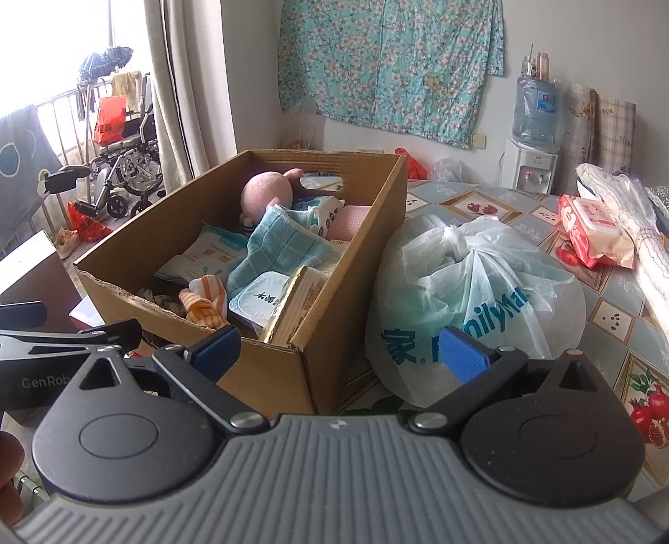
the red wipes pack at [593, 225] distance to camera: 40.8 centimeters
the orange striped cloth at [205, 299] observed depth: 29.0 centimeters
distance from camera to the teal checked towel at [284, 247]: 38.3 centimeters
the knotted white plastic bag at [473, 301] observed depth: 22.9 centimeters
point [116, 34] depth from viewpoint: 165.9 centimeters
